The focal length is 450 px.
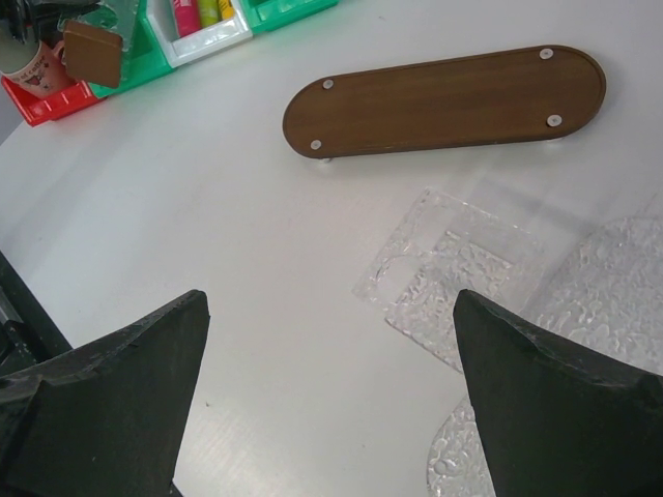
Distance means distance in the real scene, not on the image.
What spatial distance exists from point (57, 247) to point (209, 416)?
326mm

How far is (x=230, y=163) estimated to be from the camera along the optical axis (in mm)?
525

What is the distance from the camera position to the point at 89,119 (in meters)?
0.650

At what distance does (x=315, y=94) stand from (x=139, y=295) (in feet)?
0.963

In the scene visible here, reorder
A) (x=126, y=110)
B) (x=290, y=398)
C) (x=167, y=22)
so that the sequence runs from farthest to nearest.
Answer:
(x=126, y=110)
(x=167, y=22)
(x=290, y=398)

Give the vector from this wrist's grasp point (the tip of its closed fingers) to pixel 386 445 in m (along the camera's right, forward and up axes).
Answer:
(0.044, 0.203, -0.140)

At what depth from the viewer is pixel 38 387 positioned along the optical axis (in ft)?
0.232

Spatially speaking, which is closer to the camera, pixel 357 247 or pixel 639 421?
pixel 639 421

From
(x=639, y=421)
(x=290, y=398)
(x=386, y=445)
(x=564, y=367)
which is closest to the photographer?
(x=639, y=421)

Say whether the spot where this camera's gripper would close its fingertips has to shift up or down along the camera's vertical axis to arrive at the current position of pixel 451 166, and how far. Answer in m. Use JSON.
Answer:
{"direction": "up", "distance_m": 0.096}

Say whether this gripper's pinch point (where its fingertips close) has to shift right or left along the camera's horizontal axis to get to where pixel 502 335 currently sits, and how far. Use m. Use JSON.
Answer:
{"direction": "right", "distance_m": 0.041}

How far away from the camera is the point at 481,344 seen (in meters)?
0.123

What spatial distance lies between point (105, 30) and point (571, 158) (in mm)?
531

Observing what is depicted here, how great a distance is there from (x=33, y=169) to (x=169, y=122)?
9.26 inches

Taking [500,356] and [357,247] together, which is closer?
[500,356]

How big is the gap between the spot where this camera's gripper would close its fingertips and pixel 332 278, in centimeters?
27.5

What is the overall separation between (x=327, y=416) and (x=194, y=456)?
13.3cm

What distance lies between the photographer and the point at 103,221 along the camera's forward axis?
56.0cm

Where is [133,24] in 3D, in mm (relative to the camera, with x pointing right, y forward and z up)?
(-252, 566, 285)

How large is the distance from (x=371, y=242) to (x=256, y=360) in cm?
15.5

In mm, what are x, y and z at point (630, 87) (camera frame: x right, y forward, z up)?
(271, 398, 146)

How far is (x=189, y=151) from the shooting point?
0.555 m

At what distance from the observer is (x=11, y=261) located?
59.1 cm

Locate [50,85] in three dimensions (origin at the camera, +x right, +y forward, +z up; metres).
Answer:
(-0.390, 0.617, 0.226)

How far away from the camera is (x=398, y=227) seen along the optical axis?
422 mm

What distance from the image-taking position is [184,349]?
0.125m

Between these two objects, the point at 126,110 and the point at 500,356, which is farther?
the point at 126,110
